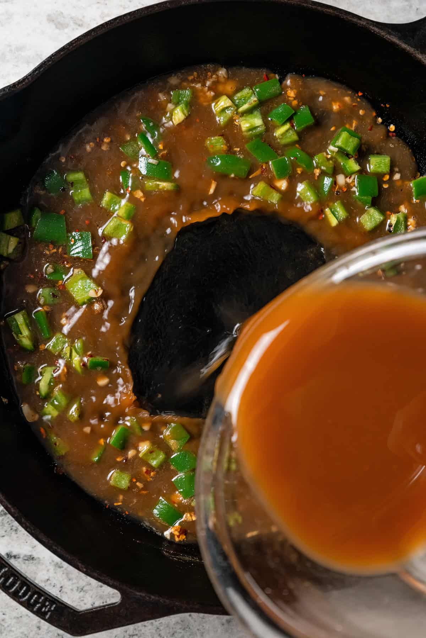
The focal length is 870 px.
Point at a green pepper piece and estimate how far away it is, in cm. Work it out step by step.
Location: (228, 164)
Edges: (206, 161), (249, 168)
Span in pixels = √((249 - 206)² + (168 - 161)²) = 44 px
Actual span ≈ 2.4 cm
Distance from the camera = focal length × actual span / span in pixels = 870 × 2.4 / 44 = 47.5 cm
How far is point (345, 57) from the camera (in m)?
0.481
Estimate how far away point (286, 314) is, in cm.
38.8
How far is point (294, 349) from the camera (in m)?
0.379
